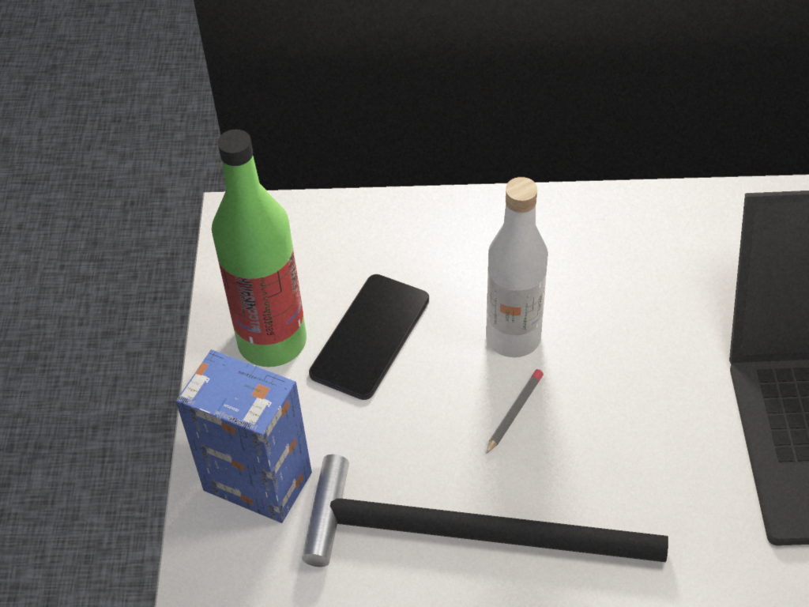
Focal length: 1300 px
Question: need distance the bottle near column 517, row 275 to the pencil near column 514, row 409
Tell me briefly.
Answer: roughly 0.15 meters

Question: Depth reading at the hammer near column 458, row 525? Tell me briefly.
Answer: I'd say 1.24 meters.

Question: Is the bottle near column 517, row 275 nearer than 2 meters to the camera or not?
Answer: Yes.

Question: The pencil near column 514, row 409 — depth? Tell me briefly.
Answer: 1.34 meters from the camera.

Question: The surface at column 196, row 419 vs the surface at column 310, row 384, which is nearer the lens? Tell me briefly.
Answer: The surface at column 196, row 419 is closest.

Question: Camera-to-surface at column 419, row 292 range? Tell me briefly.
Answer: 1.44 meters or so.

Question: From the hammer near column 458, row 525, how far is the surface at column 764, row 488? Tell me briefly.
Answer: Around 0.30 meters, point to point.

